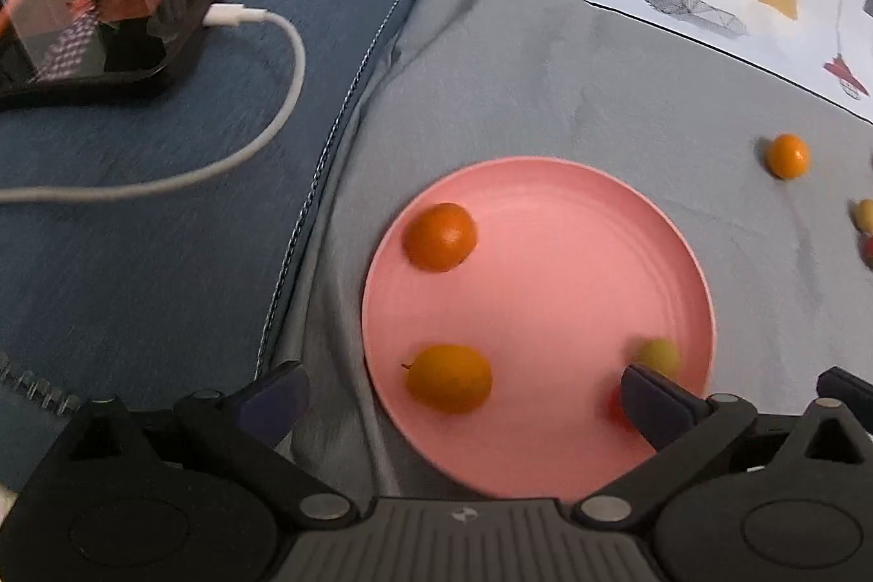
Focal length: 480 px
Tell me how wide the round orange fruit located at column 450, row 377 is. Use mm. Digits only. 43
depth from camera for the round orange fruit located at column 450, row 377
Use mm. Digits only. 228
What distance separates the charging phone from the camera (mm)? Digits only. 132
